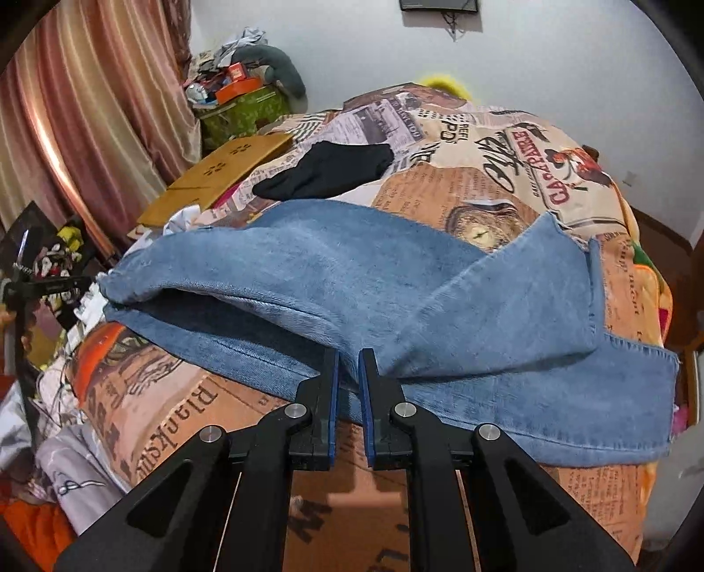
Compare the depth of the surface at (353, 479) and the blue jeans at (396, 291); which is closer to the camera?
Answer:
surface at (353, 479)
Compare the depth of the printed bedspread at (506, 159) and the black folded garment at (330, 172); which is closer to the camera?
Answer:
printed bedspread
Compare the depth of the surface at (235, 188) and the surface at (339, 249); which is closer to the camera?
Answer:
surface at (339, 249)
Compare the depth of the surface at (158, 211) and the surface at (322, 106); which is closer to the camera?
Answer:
surface at (158, 211)
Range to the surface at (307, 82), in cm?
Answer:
135.8
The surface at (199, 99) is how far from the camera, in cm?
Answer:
125.1
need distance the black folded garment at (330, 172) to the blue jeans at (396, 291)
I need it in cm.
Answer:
41.5
